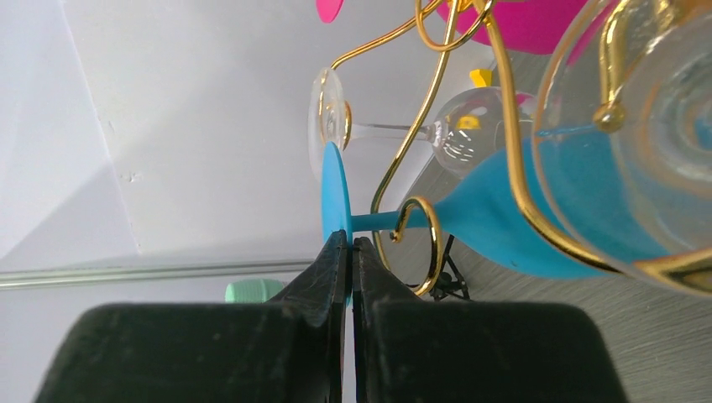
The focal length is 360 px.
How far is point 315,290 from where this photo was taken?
0.089m

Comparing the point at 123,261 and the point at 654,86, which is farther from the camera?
the point at 123,261

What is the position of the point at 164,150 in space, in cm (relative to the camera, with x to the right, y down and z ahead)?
(-33.2, -8.9, 62.0)

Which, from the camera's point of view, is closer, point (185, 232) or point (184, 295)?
point (185, 232)

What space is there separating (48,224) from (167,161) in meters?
0.315

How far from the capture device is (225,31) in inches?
18.57

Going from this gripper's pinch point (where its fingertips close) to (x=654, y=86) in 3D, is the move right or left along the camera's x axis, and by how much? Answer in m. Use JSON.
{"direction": "right", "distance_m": 0.057}

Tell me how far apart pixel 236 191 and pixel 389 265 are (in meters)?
0.419

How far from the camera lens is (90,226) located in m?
0.746

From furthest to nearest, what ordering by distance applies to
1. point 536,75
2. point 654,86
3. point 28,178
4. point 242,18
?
point 28,178 > point 536,75 > point 242,18 > point 654,86

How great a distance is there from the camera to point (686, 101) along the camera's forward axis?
2.39 inches

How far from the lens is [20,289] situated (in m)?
0.811

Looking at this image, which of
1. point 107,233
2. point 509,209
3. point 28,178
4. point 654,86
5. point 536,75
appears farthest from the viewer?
point 107,233

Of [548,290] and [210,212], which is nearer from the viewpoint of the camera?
[548,290]

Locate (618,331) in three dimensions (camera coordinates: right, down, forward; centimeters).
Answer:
(28.3, 14.0, 39.1)

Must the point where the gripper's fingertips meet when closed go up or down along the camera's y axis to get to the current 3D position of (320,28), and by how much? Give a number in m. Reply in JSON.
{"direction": "up", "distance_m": 0.255}

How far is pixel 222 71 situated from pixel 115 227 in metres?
0.472

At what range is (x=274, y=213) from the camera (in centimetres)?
83.4

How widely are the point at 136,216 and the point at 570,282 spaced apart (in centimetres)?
78.7

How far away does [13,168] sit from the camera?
0.593m

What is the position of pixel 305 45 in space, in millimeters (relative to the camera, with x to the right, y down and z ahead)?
(-75, -221, 509)

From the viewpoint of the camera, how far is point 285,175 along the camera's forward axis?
73.1cm

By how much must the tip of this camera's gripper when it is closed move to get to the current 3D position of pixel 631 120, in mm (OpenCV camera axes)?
(55, -32, -82)

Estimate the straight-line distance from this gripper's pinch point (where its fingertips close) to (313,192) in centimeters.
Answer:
65.7

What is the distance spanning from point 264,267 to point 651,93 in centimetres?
101.7

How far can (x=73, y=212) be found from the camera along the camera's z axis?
27.80 inches

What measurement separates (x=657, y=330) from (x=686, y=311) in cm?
3.5
